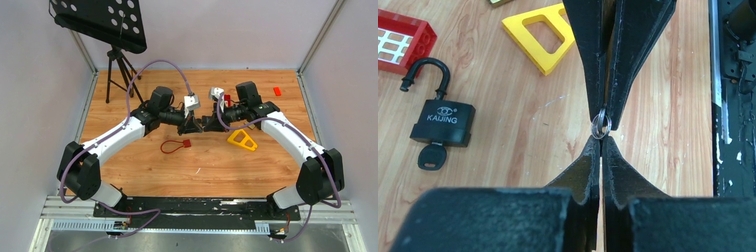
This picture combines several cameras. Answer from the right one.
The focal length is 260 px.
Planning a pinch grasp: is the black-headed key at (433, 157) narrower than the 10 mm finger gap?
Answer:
Nope.
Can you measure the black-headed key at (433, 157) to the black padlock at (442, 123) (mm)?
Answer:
~39 mm.
